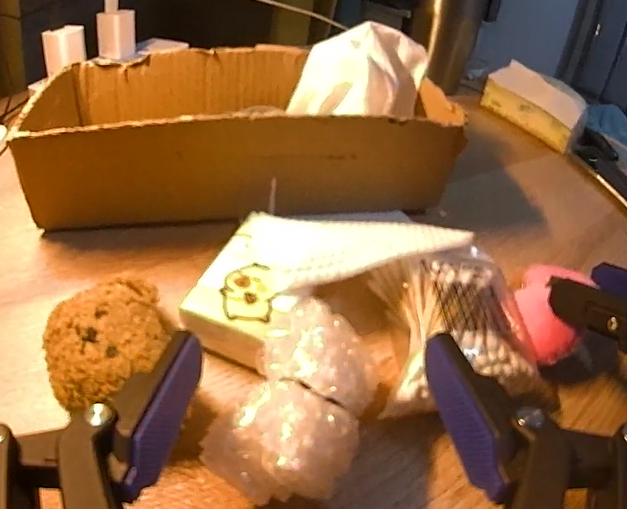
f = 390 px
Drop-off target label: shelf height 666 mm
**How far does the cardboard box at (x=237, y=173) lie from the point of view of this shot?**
196 mm.

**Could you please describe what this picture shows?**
A gripper's jaws are open over a wooden table scattered with small items, with an open cardboard container behind them.

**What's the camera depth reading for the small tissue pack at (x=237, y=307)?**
152 mm.

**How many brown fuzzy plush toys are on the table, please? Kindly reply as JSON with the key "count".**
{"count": 1}

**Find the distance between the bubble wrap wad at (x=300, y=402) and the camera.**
108 mm.

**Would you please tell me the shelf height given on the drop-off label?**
The shelf height given is 666 mm.

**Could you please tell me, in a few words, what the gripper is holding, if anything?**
Nothing, it appears empty.

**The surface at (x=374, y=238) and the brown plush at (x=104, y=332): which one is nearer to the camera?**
The brown plush at (x=104, y=332).

